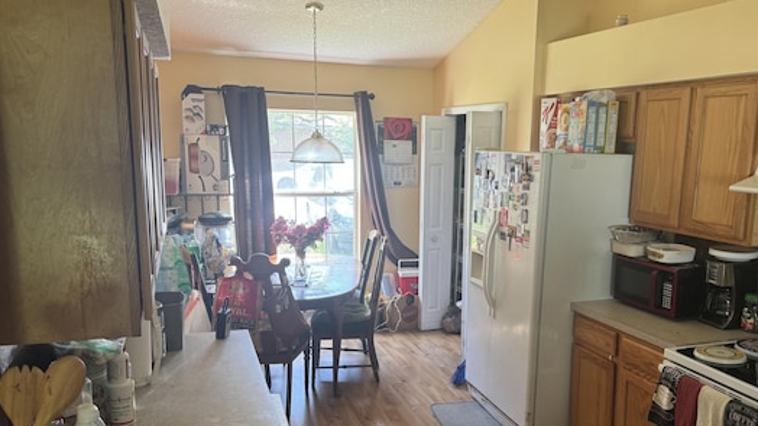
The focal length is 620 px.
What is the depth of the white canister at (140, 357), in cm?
212.5
